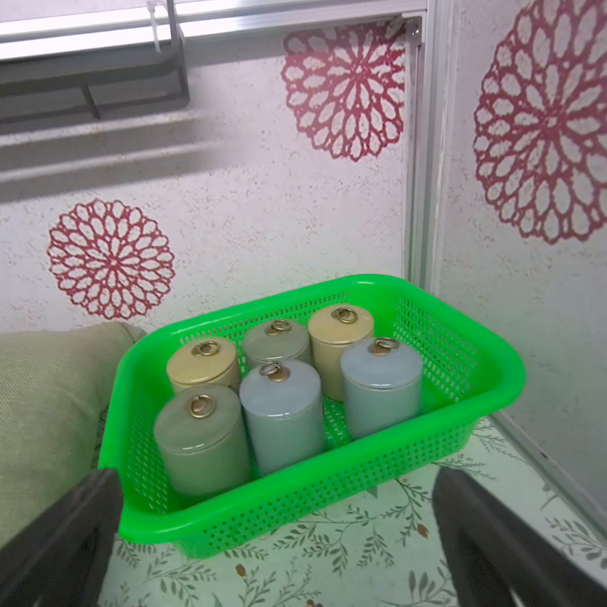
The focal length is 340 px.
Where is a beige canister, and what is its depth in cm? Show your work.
Position in the image: (205, 361)
Edge pixels: (167, 365), (238, 364)
Size in pixels = sqrt((238 - 167)**2 + (365 - 364)**2) = 71 px
Real size ~ 8.3 cm
Distance from the camera = focal length * real size / size in pixels = 340 * 8.3 / 71 = 39.7 cm
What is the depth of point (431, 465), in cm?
34.0
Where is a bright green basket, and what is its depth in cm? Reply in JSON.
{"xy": [474, 367], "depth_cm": 35.1}
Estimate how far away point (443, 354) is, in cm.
39.6
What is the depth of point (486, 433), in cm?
36.2
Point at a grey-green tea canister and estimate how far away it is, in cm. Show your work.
Position in the image: (198, 428)
Edge pixels: (160, 452), (244, 431)
Size in pixels = sqrt((244 - 160)**2 + (452 - 431)**2) = 87 px
Real size ~ 7.2 cm
Distance from the camera = focal length * real size / size in pixels = 340 * 7.2 / 87 = 28.1 cm
